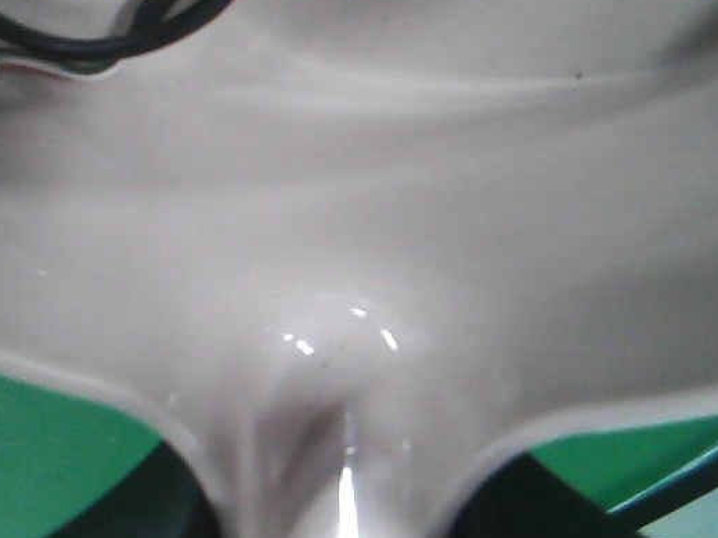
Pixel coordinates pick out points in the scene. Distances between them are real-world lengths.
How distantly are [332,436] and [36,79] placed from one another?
9.9cm

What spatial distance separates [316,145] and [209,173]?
0.022m

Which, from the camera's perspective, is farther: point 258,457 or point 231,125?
point 231,125

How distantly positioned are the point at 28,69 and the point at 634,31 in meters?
0.113

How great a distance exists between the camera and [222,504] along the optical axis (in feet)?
0.248

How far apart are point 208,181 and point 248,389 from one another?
0.044 meters

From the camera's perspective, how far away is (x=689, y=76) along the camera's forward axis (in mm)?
134

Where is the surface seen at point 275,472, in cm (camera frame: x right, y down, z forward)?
(-1.0, 2.4, 8.2)

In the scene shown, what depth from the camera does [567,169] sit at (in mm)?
136

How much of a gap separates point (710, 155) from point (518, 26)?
0.043m

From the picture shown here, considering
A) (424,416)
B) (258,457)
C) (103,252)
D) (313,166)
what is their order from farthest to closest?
(424,416), (313,166), (103,252), (258,457)

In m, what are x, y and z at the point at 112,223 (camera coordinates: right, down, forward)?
(-0.043, -0.008, 0.118)

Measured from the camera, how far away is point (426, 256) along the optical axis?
0.133m

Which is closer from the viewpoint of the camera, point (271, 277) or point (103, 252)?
point (103, 252)

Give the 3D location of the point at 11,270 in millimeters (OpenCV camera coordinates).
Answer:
(-58, 0, 113)

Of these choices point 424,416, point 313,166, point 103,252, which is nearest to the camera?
point 103,252

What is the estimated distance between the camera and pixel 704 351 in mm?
142

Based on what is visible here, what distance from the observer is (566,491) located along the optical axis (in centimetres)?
7.9

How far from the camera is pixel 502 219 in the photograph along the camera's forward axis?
0.137 metres

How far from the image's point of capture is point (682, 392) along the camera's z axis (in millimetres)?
172

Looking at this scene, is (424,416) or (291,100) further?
(424,416)

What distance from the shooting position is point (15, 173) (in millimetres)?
116
